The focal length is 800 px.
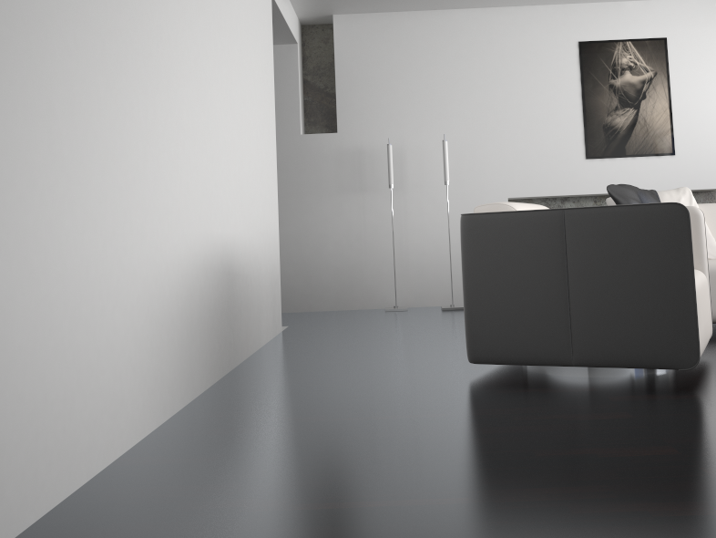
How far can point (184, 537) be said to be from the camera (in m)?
1.67

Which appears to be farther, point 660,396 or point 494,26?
point 494,26

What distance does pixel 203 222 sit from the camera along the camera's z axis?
3.31 meters

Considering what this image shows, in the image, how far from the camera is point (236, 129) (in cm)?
402

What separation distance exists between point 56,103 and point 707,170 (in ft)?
19.4

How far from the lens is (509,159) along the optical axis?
21.7 ft

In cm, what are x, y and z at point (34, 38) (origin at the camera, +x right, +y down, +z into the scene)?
(-73, -52, 179)

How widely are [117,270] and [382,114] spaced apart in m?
4.63

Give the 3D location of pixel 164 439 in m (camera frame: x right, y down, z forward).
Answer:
(-0.58, 0.50, 2.50)

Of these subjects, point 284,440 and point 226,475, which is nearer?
point 226,475

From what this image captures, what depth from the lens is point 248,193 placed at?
14.1 feet

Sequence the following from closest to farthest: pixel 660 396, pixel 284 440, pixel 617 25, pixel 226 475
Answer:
pixel 226 475, pixel 284 440, pixel 660 396, pixel 617 25

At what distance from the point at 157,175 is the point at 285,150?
4.09m

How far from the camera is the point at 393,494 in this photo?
186 centimetres

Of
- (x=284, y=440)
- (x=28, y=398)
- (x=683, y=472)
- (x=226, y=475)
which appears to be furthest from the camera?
(x=284, y=440)

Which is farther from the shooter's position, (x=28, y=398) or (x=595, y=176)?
(x=595, y=176)

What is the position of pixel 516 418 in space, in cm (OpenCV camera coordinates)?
(49, 46, 254)

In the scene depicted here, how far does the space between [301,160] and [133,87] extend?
4.29m

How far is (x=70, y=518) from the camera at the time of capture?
1825 millimetres

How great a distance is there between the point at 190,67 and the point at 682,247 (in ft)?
6.58

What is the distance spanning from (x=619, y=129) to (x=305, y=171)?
8.75 ft

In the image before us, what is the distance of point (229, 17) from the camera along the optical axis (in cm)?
389

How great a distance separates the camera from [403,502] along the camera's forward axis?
1.80 m
